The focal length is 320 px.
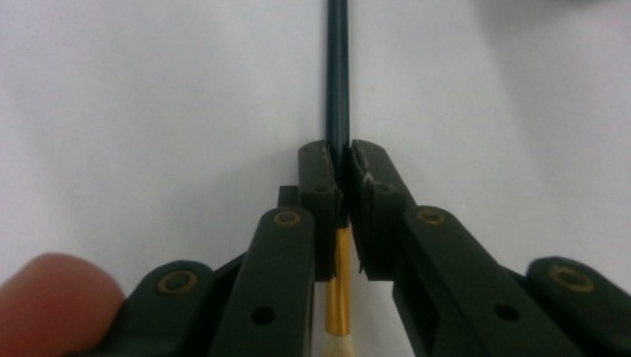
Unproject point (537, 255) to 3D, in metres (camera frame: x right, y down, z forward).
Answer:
(0.081, 0.028, 0.117)

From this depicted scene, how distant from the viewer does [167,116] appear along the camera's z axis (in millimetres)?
105

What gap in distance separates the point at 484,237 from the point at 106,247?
0.129m

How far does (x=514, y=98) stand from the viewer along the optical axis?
0.377 ft

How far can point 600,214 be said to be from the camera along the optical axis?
11.9cm

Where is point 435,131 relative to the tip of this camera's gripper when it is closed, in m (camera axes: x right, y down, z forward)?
(0.033, -0.023, 0.000)

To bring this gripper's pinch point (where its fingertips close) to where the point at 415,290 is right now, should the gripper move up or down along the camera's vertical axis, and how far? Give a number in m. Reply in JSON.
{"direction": "down", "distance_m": 0.017}

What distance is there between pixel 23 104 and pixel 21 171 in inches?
0.83

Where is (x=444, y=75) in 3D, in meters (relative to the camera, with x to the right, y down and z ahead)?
(0.045, -0.036, 0.113)

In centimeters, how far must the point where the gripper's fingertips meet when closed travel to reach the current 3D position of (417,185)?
2.7

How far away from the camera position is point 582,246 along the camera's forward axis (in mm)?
119

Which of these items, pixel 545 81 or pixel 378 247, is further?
pixel 545 81

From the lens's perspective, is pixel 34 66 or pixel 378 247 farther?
pixel 34 66

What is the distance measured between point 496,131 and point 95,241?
0.462 feet

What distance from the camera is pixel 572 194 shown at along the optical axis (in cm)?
11.8

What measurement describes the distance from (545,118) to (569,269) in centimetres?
7.8

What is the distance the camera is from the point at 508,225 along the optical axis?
0.116m

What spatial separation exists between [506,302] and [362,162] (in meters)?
0.047

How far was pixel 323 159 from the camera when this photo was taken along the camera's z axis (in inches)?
3.52

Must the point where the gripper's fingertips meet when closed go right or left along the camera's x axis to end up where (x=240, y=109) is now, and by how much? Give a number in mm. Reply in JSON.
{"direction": "left", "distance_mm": 34}

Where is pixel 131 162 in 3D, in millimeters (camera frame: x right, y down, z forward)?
(-59, -5, 104)

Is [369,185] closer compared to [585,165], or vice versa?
[369,185]

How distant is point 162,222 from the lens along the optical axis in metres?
0.105

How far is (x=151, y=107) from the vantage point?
10.4 cm

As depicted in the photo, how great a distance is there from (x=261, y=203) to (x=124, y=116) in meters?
0.052
